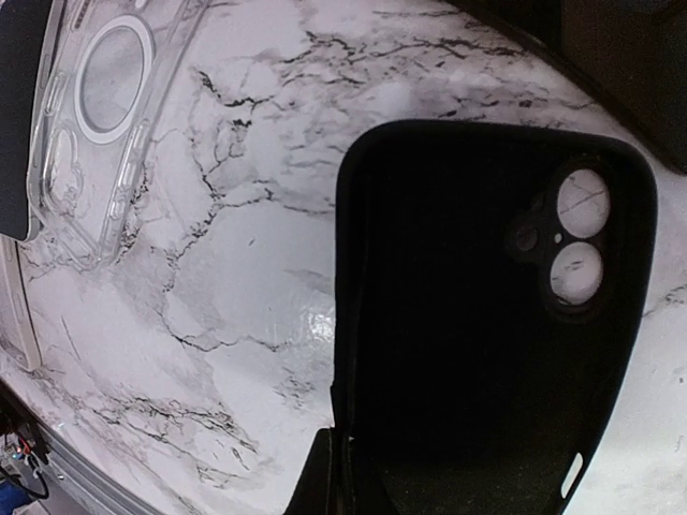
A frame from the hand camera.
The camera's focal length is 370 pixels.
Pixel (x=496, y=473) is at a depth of 9.9 cm.
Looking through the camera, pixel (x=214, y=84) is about 10.6 cm away.
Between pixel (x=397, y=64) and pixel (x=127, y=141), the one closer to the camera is pixel (x=397, y=64).
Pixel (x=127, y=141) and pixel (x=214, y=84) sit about 4.7 cm from each other.
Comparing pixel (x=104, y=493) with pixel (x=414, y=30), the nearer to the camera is pixel (x=414, y=30).
